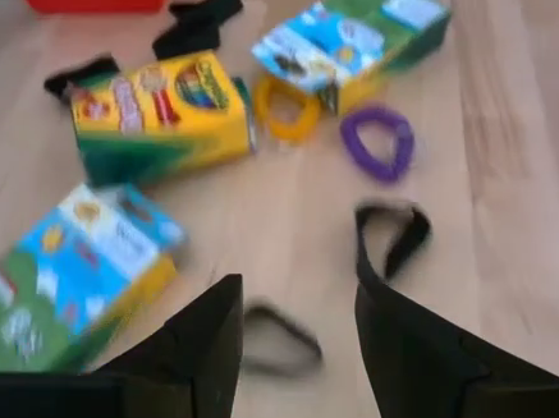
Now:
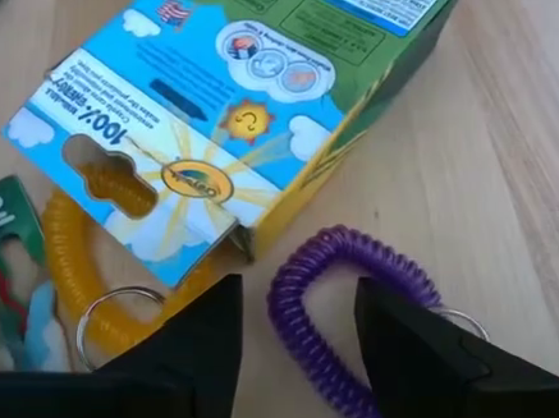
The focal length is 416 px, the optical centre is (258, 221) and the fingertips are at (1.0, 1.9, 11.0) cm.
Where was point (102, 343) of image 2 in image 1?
[274, 132]
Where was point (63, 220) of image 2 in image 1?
[262, 87]
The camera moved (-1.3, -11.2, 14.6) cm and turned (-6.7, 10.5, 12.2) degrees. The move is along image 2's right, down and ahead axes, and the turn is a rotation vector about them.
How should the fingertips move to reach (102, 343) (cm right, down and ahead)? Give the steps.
Same point in image 1: (274, 132)
Lens distortion: small
Without the rotation = (274, 132) rotated by (6.7, -10.5, -12.2) degrees = (171, 85)
Disparity in y = 85 − 343 = -258 px
Pixels from centre = 85 − 221 = -136 px
Depth = (focal length × move down − pixels from centre × move ahead) / disparity = (416 × (-11.2) − (-136) × 14.6) / (-258) = (-4659.2 − (-1985.6)) / (-258) = -2673.6 / (-258) = 10.4 cm
Right of the camera = (x − centre x) × depth / focal length = (102 − 258) × 10.4 / 416 = -3.9 cm
Down from the camera = (y − centre y) × depth / focal length = (343 − 221) × 10.4 / 416 = 3.0 cm
Offset = (right, down, depth) − fingertips = (-3.9, 3.0, 10.4) − (1.0, 1.9, 11.0) = (-4.9, 1.1, -0.6) cm
Would closing now pinch that exact spot? maybe
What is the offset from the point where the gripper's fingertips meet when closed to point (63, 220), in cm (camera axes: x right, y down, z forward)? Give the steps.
Same point in image 1: (262, 87)
Lens distortion: small
Without the rotation = (262, 87) rotated by (6.7, -10.5, -12.2) degrees = (148, 38)
Disparity in y = 38 − 220 = -182 px
Pixels from centre = 38 − 221 = -183 px
Depth = (focal length × move down − pixels from centre × move ahead) / disparity = (416 × (-11.2) − (-183) × 14.6) / (-182) = (-4659.2 − (-2671.8)) / (-182) = -1987.4 / (-182) = 10.9 cm
Right of the camera = (x − centre x) × depth / focal length = (63 − 258) × 10.9 / 416 = -5.1 cm
Down from the camera = (y − centre y) × depth / focal length = (220 − 221) × 10.9 / 416 = 0.0 cm
Offset = (right, down, depth) − fingertips = (-5.1, 0.0, 10.9) − (1.0, 1.9, 11.0) = (-6.1, -1.9, -0.1) cm
Would closing now pinch that exact spot? no
